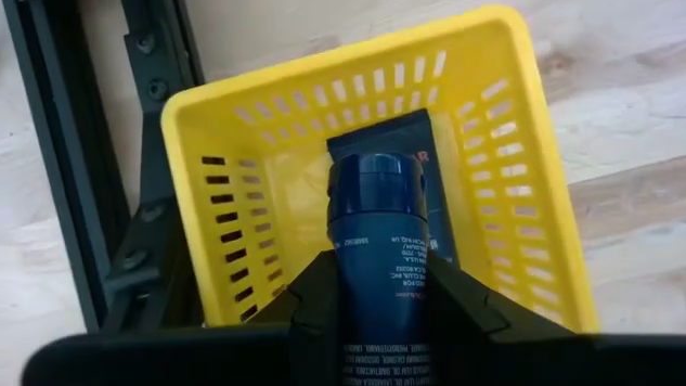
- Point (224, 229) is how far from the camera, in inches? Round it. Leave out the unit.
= 5
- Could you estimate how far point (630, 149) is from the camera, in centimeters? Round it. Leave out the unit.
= 15
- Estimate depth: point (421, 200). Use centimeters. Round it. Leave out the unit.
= 9
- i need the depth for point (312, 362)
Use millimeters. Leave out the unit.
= 48
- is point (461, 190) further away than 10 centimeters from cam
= Yes
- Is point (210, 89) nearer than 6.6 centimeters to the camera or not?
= No
